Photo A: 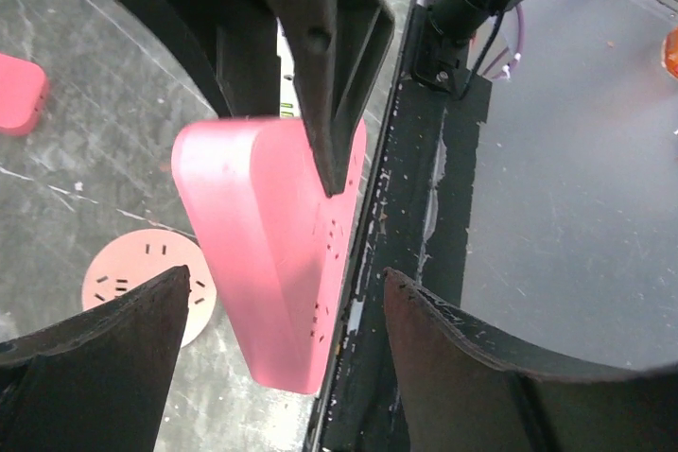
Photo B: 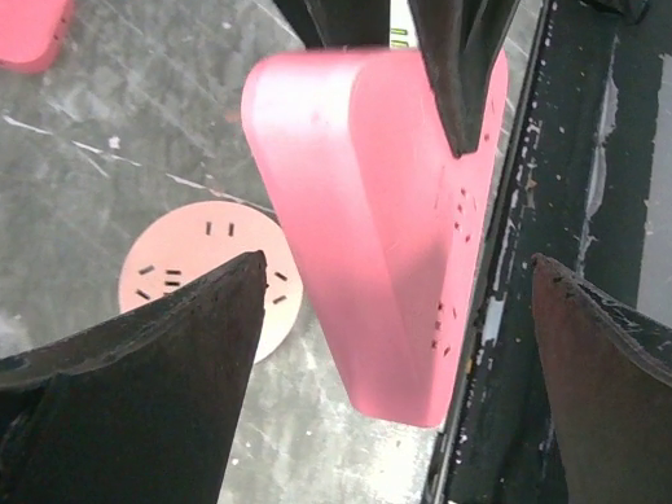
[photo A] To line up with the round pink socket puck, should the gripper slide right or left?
left
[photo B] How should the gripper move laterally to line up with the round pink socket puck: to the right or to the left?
left
